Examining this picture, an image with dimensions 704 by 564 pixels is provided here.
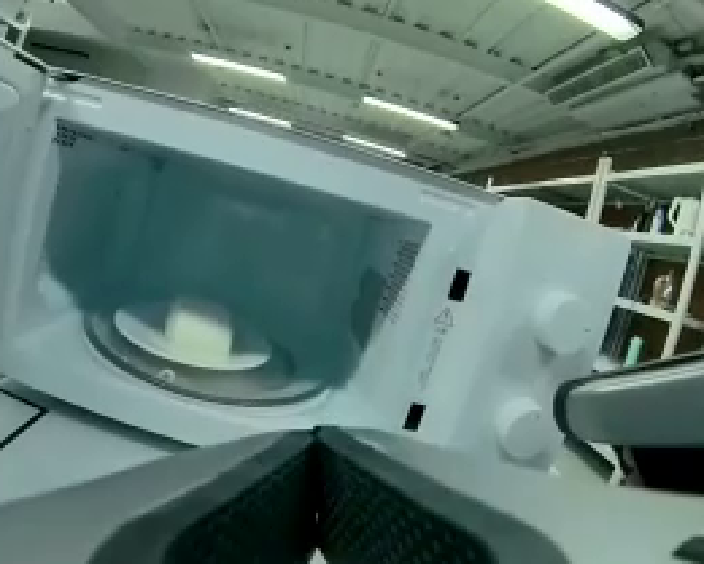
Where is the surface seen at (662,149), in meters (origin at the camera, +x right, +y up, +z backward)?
(2.841, 1.115, -3.164)

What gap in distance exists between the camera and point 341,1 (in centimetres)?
289.5

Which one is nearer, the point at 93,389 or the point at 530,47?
the point at 93,389

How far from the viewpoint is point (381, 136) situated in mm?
3840

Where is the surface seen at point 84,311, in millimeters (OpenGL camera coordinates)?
(-258, -34, -351)

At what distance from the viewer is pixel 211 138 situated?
246 mm

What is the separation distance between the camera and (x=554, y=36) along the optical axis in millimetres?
2671

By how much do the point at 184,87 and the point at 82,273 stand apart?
4.011m

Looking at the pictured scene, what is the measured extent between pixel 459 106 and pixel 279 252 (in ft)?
12.720

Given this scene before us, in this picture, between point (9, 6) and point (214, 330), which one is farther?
point (9, 6)

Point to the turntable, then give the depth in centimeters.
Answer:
(117, 349), 29.6 centimeters

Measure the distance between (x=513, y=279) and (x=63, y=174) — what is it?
1.110ft

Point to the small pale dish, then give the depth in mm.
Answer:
(198, 333), 344 mm

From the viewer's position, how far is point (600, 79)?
2805 millimetres

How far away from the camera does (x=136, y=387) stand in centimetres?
27.3

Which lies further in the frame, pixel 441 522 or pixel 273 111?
pixel 273 111

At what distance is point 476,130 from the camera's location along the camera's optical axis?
3.930 meters

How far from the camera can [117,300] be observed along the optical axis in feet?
1.383

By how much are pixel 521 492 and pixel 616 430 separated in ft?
0.369
